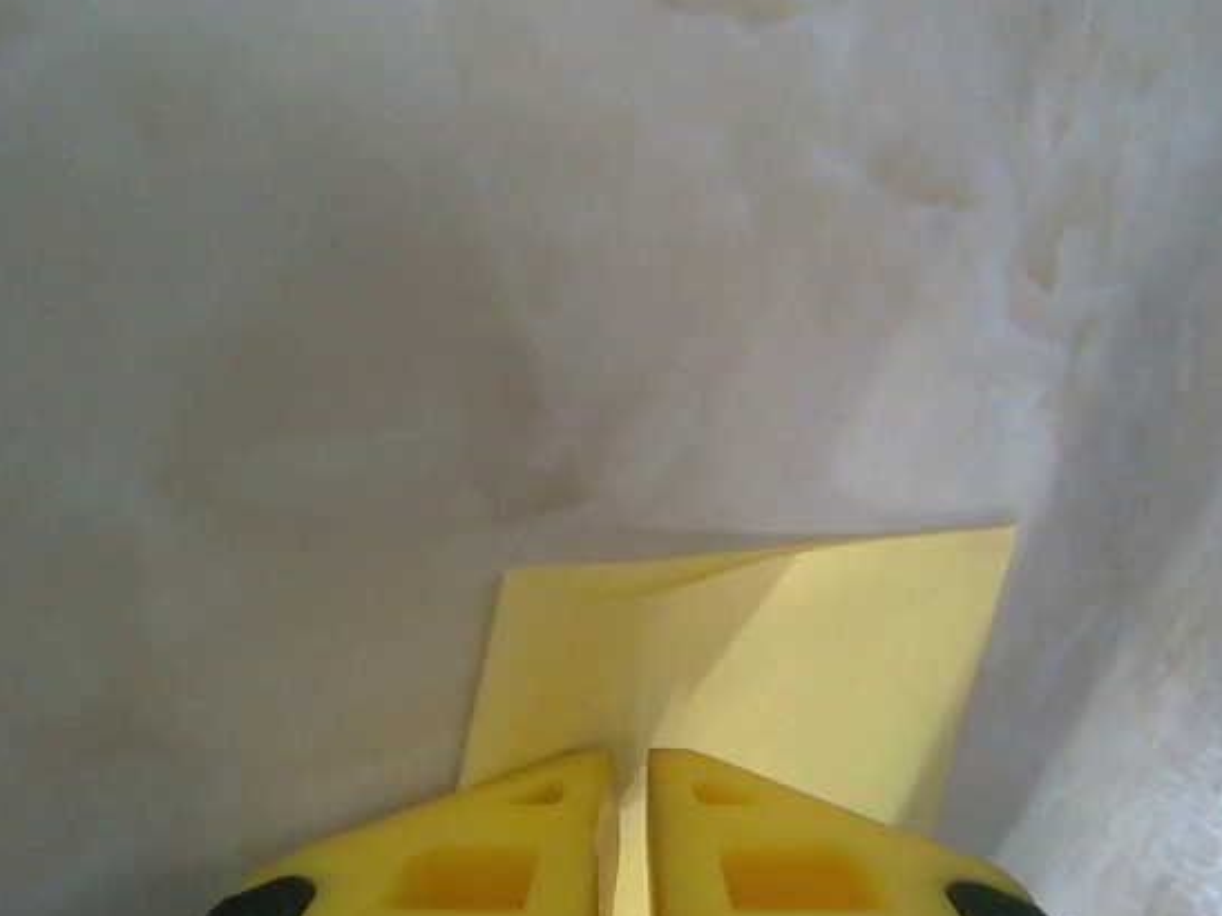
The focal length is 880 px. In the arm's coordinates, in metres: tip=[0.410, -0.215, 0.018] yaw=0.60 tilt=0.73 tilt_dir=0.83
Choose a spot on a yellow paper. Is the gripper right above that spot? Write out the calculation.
Yellow paper: at (816, 664)
Spot straight below the gripper: (616, 782)
Error right in the picture ≈ 0.033 m
Error up in the picture ≈ 0.003 m
Picture right, in the arm's axes = (cos(yaw), sin(yaw)) = (cos(0.60), sin(0.60)) = (0.825, 0.565)
Picture up, in the arm's axes = (-sin(yaw), cos(yaw)) = (-0.565, 0.825)
Move = error right × picture right + error up × picture up = 0.033 × (0.825, 0.565) + 0.003 × (-0.565, 0.825) = (0.026, 0.021) m
Goal = tip + move = (0.410, -0.215) + (0.026, 0.021) = (0.436, -0.194) m
Length of the move = √(0.026² + 0.021²) = 0.033 m
Lined up (within 0.02 m)? 0.033 ≥ 0.02, so no
